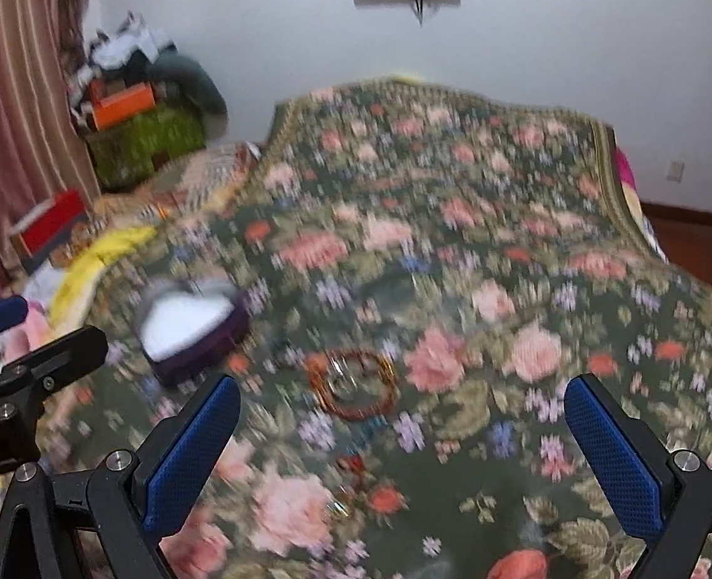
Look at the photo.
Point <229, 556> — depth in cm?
About 17.1 cm.
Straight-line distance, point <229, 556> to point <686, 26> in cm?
About 186.4 cm.
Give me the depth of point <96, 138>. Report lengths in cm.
About 136.1 cm.
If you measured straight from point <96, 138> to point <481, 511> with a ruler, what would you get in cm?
About 188.9 cm.
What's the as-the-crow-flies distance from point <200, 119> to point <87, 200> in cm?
About 68.8 cm.
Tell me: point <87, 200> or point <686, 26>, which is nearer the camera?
Point <686, 26>.
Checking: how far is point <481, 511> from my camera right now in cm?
About 15.8 cm.
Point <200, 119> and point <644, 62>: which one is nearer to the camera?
Point <644, 62>.
